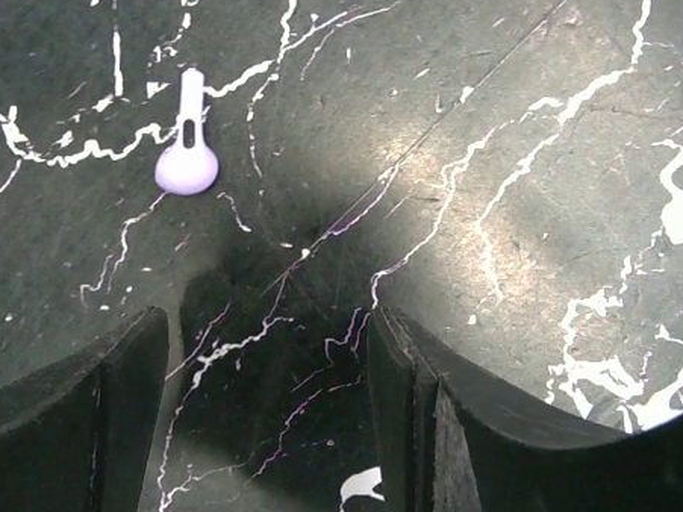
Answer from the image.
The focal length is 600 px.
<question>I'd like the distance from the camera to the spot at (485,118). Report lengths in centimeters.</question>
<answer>15.7cm</answer>
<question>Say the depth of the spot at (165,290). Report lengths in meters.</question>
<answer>0.163m</answer>
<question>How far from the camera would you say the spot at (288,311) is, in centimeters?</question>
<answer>16.2cm</answer>
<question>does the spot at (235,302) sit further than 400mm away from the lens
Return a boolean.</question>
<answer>False</answer>
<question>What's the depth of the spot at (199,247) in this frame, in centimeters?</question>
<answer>16.2cm</answer>
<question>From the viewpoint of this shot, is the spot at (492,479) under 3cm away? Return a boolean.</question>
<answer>False</answer>
